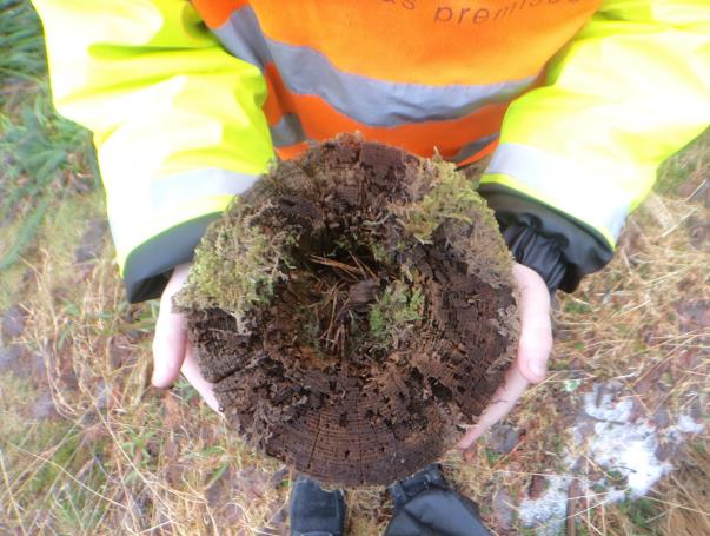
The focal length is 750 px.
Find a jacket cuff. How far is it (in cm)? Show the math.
Pixel: (546, 238)
Endpoints: (478, 190), (595, 271)
Span in pixels = sqrt((595 - 478)**2 + (271 - 190)**2) = 142 px
Real span ~ 12.9 cm
Distance from the camera = focal length * real span / span in pixels = 750 * 12.9 / 142 = 68.1 cm
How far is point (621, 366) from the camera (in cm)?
98.4
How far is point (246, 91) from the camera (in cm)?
70.0
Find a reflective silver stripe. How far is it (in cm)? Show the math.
Pixel: (358, 86)
Endpoints: (214, 32), (518, 93)
Span in pixels = sqrt((518 - 214)**2 + (93 - 32)**2) = 310 px
Real span ~ 30.1 cm
Distance from the camera = focal length * real span / span in pixels = 750 * 30.1 / 310 = 72.8 cm
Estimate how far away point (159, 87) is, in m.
0.651
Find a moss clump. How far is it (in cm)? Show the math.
Pixel: (236, 266)
Endpoints: (188, 311), (287, 230)
Span in pixels = sqrt((287 - 188)**2 + (311 - 230)**2) = 128 px
Real span ~ 10.1 cm
Distance from the camera = focal length * real span / span in pixels = 750 * 10.1 / 128 = 59.2 cm
